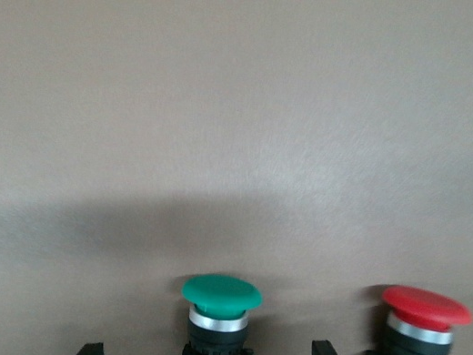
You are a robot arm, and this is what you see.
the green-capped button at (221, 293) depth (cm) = 16.5
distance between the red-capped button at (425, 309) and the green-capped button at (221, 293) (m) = 0.093
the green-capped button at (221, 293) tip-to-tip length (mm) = 36
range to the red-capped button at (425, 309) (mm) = 159
